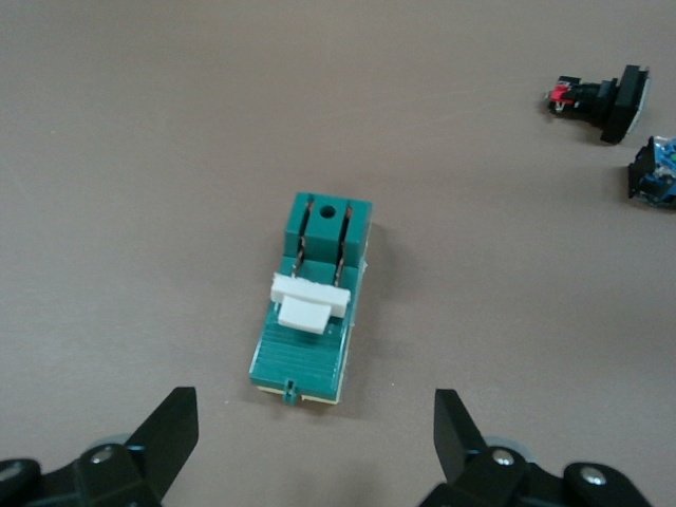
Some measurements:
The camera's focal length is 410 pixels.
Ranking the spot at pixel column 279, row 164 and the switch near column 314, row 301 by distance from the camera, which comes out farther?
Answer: My answer is the spot at pixel column 279, row 164.
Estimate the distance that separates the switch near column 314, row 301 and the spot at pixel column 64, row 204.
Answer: 207 millimetres or so.
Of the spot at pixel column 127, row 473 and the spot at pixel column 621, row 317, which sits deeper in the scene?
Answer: The spot at pixel column 621, row 317 is further.
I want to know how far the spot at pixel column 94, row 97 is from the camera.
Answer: It's about 336 millimetres away.
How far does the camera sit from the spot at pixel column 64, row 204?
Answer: The spot at pixel column 64, row 204 sits about 282 millimetres away.
